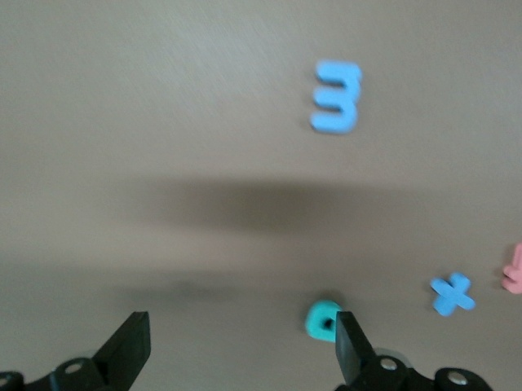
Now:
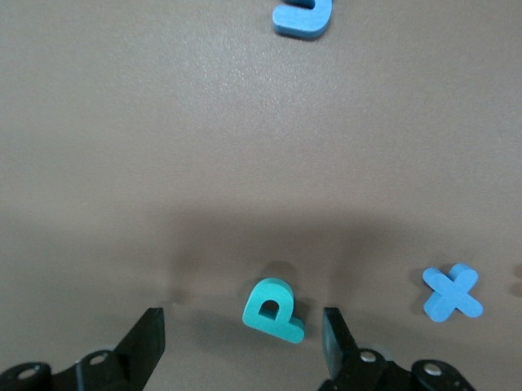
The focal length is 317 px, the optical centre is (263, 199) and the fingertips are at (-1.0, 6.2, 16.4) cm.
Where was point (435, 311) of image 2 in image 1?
[441, 308]
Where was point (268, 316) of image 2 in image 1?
[326, 329]
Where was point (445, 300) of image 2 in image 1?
[448, 300]
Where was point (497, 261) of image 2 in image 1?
[481, 267]
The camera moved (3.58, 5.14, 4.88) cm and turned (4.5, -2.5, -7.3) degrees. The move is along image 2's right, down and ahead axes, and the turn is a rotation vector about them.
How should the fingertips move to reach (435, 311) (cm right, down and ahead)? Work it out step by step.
Same point in image 1: (441, 308)
Lens distortion: small
With the camera's turn undone = (441, 308) rotated by (-4.5, 2.5, 7.3) degrees = (448, 364)
Shift in y = 364 - 311 = 53 px
Pixels from centre = 364 - 199 = 165 px
Depth = (focal length × move down - pixels from centre × move ahead) / shift = (317 × 5.14 - 165 × 4.88) / 53 = (1629.38 - 805.2) / 53 = 824.18 / 53 = 15.6 cm
Right of the camera = (x - centre x) × depth / focal length = (435 - 263) × 15.6 / 317 = 8.5 cm
Down from the camera = (y - centre y) × depth / focal length = (311 - 199) × 15.6 / 317 = 5.5 cm
Offset = (right, down, depth) - fingertips = (8.5, 5.5, 15.6) - (-1.0, 6.2, 16.4) = (9.5, -0.7, -0.8) cm
Between the fingers? no
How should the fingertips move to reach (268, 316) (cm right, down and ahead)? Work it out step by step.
Same point in image 1: (326, 329)
Lens distortion: small
With the camera's turn undone = (326, 329) rotated by (-4.5, 2.5, 7.3) degrees = (324, 369)
Shift in x = 324 - 268 = 56 px
Pixels from centre = 324 - 263 = 61 px
Depth = (focal length × move right - pixels from centre × move ahead) / shift = (317 × 3.58 - 61 × 4.88) / 56 = (1134.86 - 297.68) / 56 = 837.18 / 56 = 14.9 cm
Right of the camera = (x - centre x) × depth / focal length = (268 - 263) × 14.9 / 317 = 0.2 cm
Down from the camera = (y - centre y) × depth / focal length = (316 - 199) × 14.9 / 317 = 5.5 cm
Offset = (right, down, depth) - fingertips = (0.2, 5.5, 14.9) - (-1.0, 6.2, 16.4) = (1.2, -0.7, -1.5) cm
Between the fingers? yes
